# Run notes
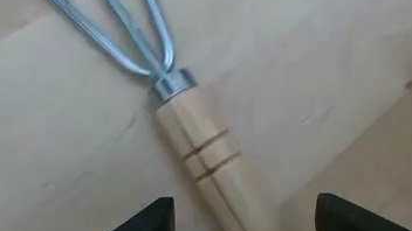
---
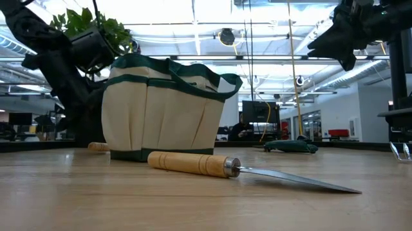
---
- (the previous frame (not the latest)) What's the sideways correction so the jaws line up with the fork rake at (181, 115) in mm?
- left by 18 millimetres
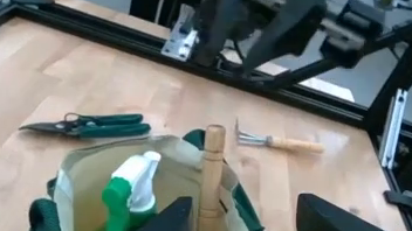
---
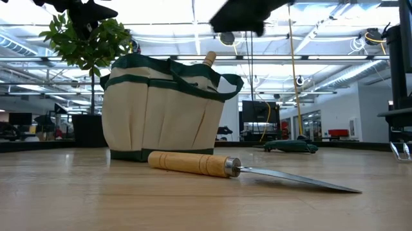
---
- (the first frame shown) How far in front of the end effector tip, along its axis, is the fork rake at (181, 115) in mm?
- 8 millimetres
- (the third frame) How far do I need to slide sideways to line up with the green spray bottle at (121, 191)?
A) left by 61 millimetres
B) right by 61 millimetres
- A)
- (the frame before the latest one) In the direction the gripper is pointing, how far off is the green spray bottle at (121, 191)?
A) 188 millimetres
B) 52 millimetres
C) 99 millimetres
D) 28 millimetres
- C)
